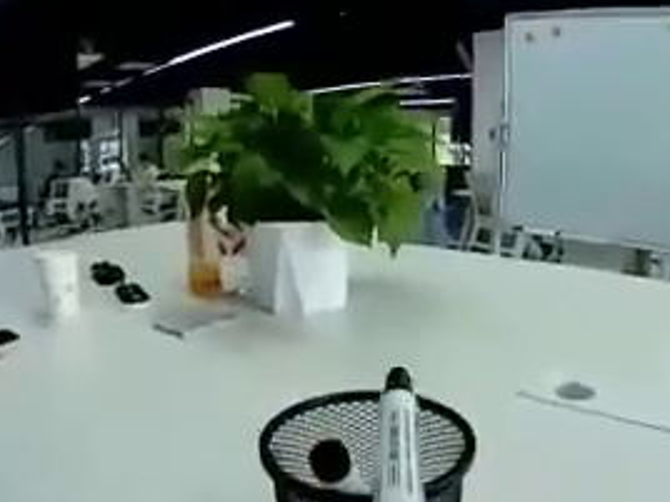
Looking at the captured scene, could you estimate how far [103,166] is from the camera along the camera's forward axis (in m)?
5.289

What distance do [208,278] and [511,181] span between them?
0.861 metres

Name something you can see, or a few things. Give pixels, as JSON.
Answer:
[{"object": "mesh pen holder", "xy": [366, 453]}]

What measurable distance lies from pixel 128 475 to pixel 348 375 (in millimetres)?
243

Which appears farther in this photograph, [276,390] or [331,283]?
[331,283]

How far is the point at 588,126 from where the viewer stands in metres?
1.167

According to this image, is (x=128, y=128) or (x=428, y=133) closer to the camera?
(x=428, y=133)

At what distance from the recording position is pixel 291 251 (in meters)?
0.684

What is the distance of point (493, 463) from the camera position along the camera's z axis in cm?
34.1

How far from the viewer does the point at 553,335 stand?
593mm

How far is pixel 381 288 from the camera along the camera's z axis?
0.847 meters

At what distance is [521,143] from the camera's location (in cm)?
130.2

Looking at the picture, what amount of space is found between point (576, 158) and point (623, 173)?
130 millimetres

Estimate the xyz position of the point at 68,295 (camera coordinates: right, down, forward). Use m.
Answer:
(-0.399, 0.061, 0.714)

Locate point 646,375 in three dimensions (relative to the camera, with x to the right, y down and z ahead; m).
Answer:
(0.317, 0.125, 0.460)

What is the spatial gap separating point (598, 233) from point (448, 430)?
1146mm

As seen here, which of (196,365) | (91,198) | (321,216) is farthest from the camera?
(91,198)

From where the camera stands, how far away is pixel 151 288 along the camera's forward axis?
0.890 meters
